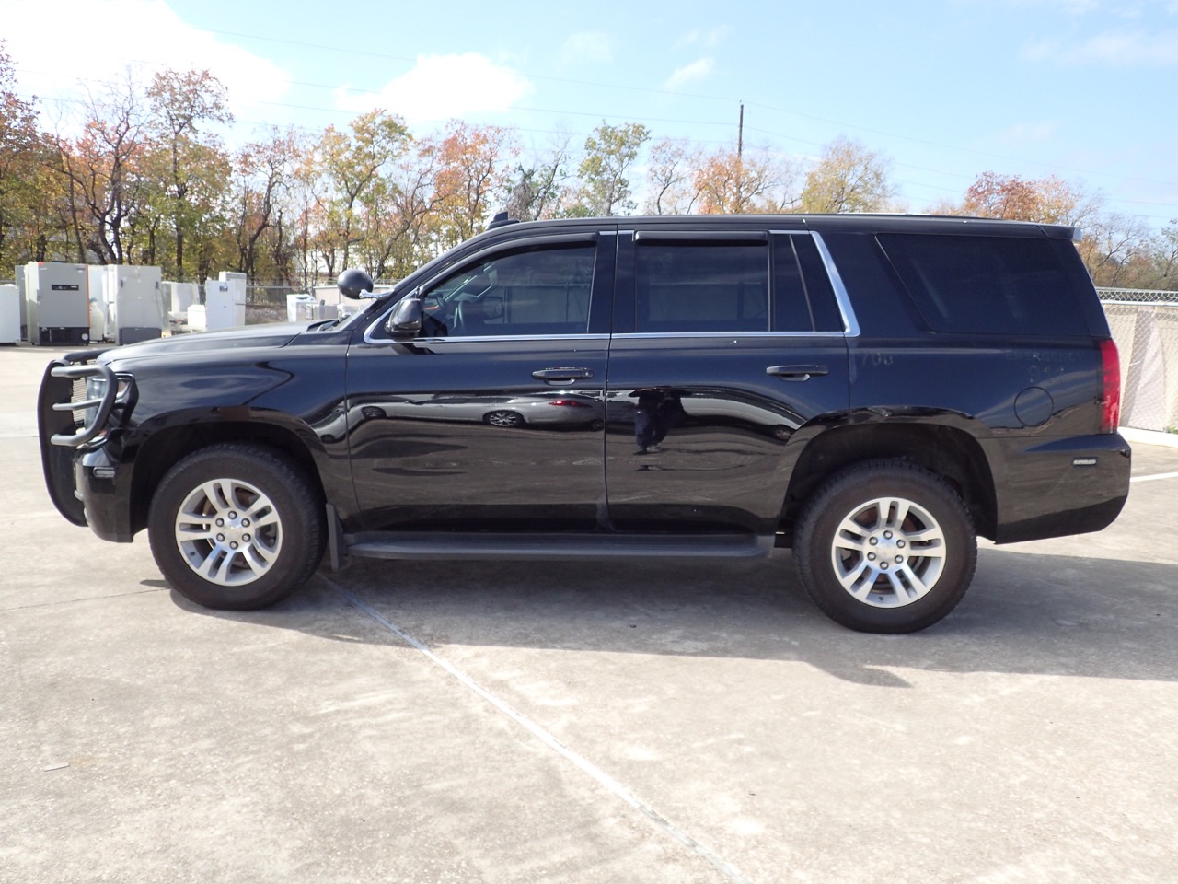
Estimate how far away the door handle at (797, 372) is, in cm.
438.5
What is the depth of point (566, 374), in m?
4.407
